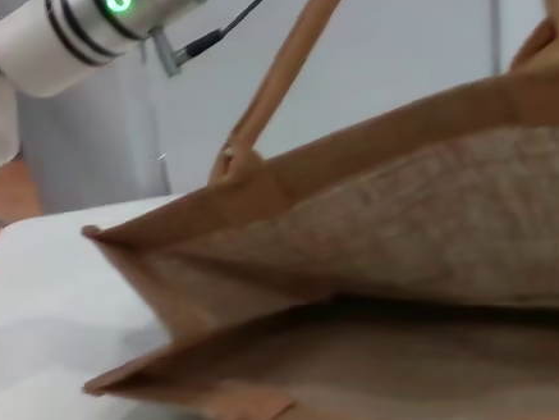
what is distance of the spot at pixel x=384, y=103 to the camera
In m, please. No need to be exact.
About 0.93 m.

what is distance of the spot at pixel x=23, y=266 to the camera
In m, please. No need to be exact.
About 0.72 m.

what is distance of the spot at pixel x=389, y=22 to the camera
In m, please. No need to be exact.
About 0.90 m.

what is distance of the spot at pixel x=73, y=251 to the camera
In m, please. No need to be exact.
About 0.74 m.

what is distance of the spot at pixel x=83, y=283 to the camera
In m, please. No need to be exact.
About 0.67 m.

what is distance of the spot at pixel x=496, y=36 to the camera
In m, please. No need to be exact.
About 0.93 m.

